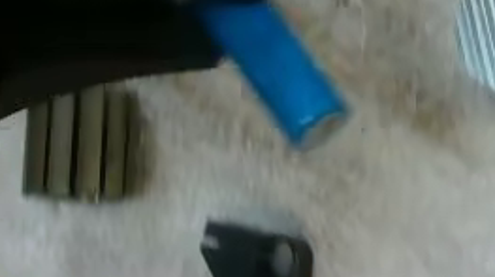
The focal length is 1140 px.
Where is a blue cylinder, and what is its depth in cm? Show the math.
Position in the image: (255, 36)
Edge pixels: (230, 4), (326, 134)
Apparent span = sqrt((326 - 230)**2 + (134 - 4)**2) = 162 px
Actual span ~ 4.3 cm
Depth = focal length * actual span / apparent span = 1140 * 4.3 / 162 = 30.3 cm
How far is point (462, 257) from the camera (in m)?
0.400
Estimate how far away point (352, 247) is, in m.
0.413
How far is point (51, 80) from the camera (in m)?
0.268
